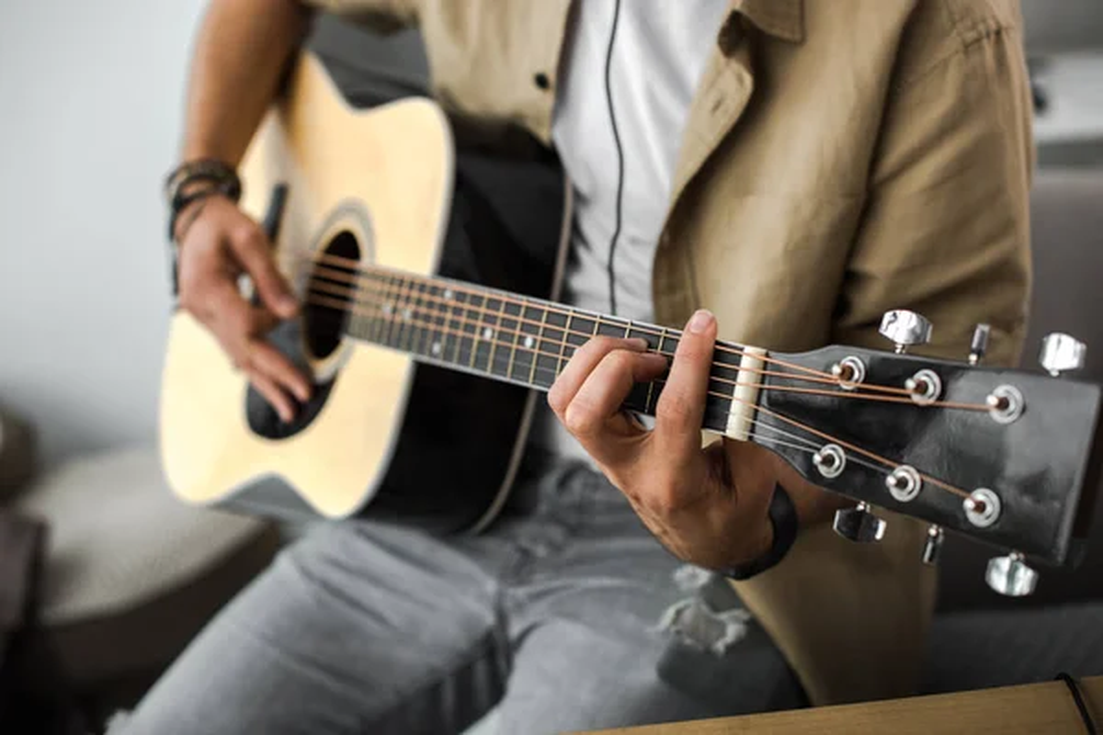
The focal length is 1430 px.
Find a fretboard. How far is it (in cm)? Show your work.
Position in the image: (508, 335)
Edge pixels: (313, 291), (732, 383)
Span in pixels = sqrt((732 - 313)**2 + (383 - 291)**2) = 429 px
True span ~ 33.4 cm
Distance from the camera = focal length * true span / span in pixels = 1430 * 33.4 / 429 = 111.3 cm
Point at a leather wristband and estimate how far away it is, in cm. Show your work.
Position in the image: (780, 539)
Edge pixels: (743, 579), (791, 498)
Span in pixels = sqrt((791 - 743)**2 + (579 - 498)**2) = 94 px
True span ~ 6.9 cm
Distance from the camera = focal length * true span / span in pixels = 1430 * 6.9 / 94 = 105.0 cm
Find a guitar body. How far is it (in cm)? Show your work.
Position in the image: (359, 383)
Edge pixels: (307, 515), (432, 103)
Span in pixels = sqrt((432 - 307)**2 + (515 - 103)**2) = 431 px
True span ~ 38.1 cm
Distance from the camera = focal length * true span / span in pixels = 1430 * 38.1 / 431 = 126.4 cm
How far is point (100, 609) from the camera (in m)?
1.586
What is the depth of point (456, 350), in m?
1.141
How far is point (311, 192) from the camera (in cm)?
138.6
